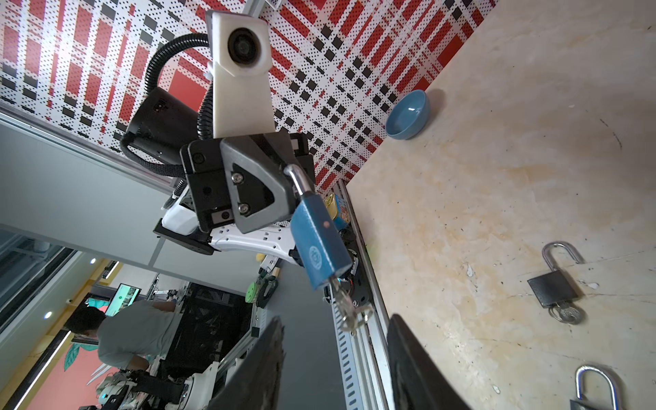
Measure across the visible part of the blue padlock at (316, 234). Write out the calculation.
Physical size ≈ 6.0 cm
Edges: (288, 165), (333, 276)
Apparent size = √((333 - 288)² + (276 - 165)²) = 120 px
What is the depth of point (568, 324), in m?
0.23
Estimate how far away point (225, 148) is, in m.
0.16
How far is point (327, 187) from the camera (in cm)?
78.5
